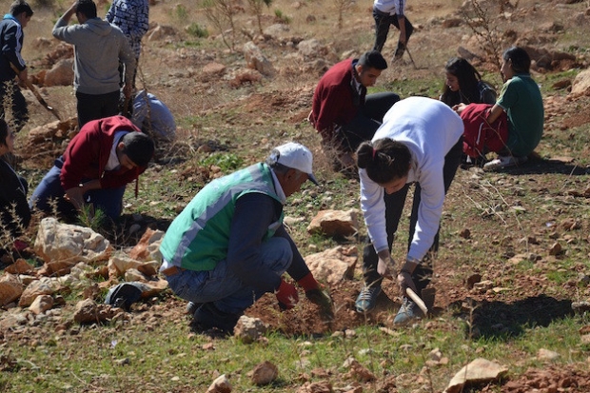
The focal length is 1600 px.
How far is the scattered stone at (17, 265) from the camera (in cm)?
1031.3
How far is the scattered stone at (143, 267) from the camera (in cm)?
989.0
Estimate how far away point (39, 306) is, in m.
9.097
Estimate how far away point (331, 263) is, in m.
9.682
